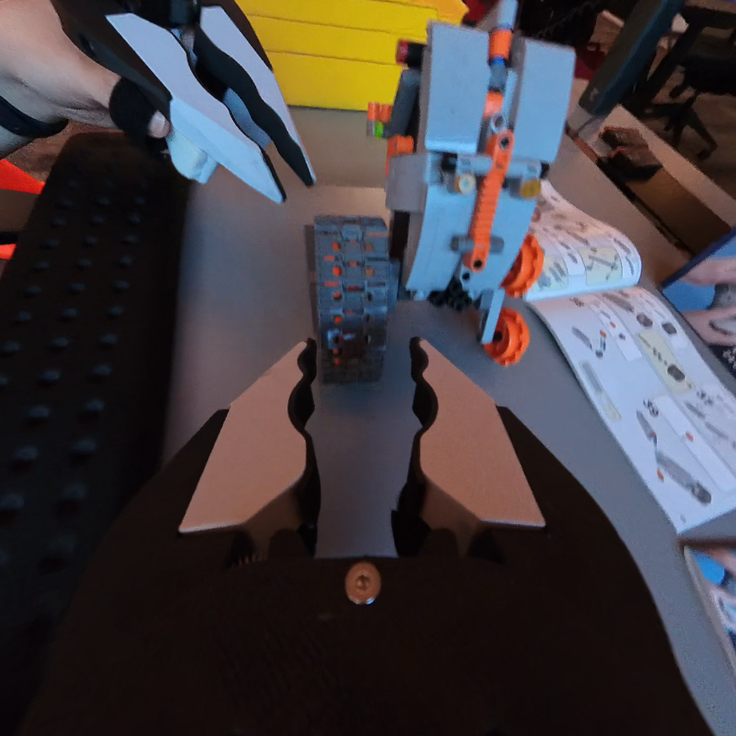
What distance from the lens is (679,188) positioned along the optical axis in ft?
1.351

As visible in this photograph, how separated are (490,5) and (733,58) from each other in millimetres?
1756

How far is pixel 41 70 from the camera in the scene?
0.174m

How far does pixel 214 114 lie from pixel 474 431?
7.91 inches

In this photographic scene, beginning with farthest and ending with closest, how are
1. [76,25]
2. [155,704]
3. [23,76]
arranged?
[23,76]
[76,25]
[155,704]

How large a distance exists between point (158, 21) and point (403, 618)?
11.24 inches

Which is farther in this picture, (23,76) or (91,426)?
(23,76)

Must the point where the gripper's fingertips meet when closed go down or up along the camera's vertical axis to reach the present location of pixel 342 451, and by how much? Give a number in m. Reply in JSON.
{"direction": "down", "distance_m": 0.063}

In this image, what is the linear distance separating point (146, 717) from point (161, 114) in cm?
24.9

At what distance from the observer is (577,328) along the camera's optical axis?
9.85 inches

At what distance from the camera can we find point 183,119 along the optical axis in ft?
0.521

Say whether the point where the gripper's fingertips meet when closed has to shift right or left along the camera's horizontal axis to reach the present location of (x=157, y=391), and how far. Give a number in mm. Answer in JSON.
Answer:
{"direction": "left", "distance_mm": 121}

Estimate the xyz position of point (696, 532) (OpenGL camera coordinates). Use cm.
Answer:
(19.9, -10.0, -18.8)

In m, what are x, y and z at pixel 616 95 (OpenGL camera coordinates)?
(0.393, 0.430, -0.487)

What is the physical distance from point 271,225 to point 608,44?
3936 mm

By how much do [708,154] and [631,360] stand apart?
3245 millimetres

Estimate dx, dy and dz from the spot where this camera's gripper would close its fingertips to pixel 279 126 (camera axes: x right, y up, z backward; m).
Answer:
(-0.052, 0.133, -0.034)

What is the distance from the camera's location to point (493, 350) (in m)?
0.225

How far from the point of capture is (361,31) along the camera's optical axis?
0.332 metres

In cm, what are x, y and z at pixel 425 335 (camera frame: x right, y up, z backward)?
(4.4, 2.5, -23.7)

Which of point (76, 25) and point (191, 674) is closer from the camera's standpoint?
point (191, 674)

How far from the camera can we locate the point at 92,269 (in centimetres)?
20.1

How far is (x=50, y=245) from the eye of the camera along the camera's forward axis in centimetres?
20.9

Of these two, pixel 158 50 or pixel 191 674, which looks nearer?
pixel 191 674

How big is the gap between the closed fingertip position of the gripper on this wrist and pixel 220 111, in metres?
0.145

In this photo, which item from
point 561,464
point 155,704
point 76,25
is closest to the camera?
point 155,704

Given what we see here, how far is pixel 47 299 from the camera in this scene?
18.7 cm
